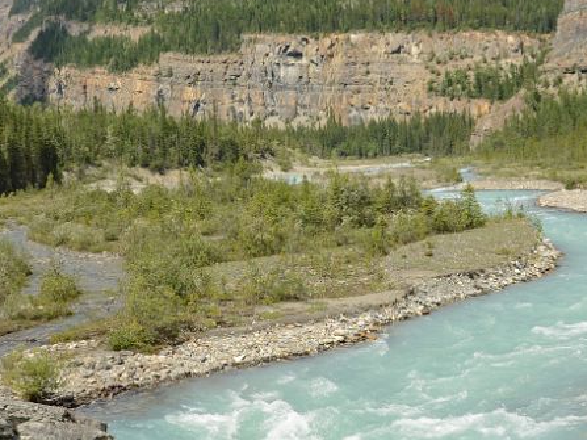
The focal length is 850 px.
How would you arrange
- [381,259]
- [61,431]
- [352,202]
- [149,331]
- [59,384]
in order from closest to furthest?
[61,431] → [59,384] → [149,331] → [381,259] → [352,202]

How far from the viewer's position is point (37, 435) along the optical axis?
15828 mm

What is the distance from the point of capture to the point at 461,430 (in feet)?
76.7

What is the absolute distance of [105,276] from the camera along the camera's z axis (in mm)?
48628

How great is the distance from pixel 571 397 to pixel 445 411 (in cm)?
379

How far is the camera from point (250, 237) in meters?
54.1

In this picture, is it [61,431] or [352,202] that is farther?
[352,202]

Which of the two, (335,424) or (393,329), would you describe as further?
(393,329)

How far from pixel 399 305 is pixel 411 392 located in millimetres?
12002

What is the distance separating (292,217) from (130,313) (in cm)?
2624

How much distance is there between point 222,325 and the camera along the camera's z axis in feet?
118

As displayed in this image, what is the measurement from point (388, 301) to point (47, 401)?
18.2 metres

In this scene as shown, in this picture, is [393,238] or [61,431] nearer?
[61,431]

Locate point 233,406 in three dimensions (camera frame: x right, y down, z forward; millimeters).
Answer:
(-1876, 5713, 26073)

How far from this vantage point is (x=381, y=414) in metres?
25.1

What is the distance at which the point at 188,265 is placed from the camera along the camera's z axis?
42687mm

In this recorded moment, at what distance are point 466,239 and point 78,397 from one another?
118 ft

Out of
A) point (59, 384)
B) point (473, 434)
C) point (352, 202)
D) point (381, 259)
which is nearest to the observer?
point (473, 434)

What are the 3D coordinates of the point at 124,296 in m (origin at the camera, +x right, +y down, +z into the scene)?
(-8.32, 3.73, 41.36)

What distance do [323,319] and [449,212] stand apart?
29430mm

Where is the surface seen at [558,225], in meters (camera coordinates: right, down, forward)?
(22.24, 0.45, 72.69)

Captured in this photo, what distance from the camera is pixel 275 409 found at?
84.4 feet

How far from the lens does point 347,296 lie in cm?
4128
